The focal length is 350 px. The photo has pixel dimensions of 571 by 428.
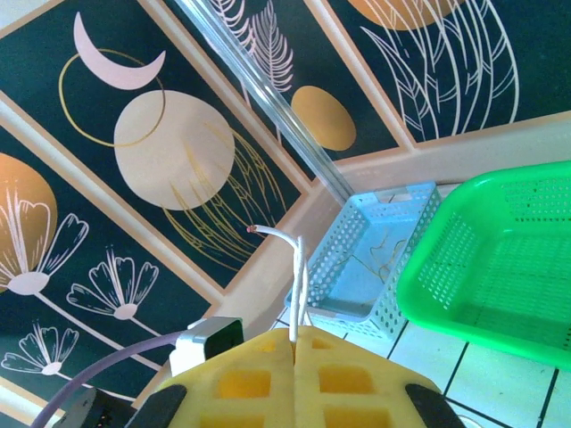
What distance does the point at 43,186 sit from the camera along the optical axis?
618 millimetres

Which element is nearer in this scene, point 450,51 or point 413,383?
point 413,383

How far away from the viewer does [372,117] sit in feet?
2.34

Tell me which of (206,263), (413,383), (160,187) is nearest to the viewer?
(413,383)

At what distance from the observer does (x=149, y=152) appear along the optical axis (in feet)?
2.35

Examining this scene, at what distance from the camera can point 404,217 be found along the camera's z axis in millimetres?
711

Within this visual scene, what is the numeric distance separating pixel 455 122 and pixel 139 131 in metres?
0.59

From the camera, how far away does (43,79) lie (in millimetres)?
618

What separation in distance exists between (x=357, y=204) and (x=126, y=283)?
0.50 meters

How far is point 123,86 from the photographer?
688 millimetres

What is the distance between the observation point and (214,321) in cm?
24.3

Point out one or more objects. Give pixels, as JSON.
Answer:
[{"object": "whitish cable", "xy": [299, 281]}]

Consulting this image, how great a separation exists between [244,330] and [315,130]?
50.6 centimetres

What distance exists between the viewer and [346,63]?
2.134 feet

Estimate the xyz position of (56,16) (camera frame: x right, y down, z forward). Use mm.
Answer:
(-411, -362, 628)

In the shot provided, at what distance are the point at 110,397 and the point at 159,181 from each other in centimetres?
53.6

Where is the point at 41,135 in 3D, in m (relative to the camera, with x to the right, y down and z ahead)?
(-0.431, -0.146, 0.617)

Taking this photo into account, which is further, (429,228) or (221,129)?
(221,129)
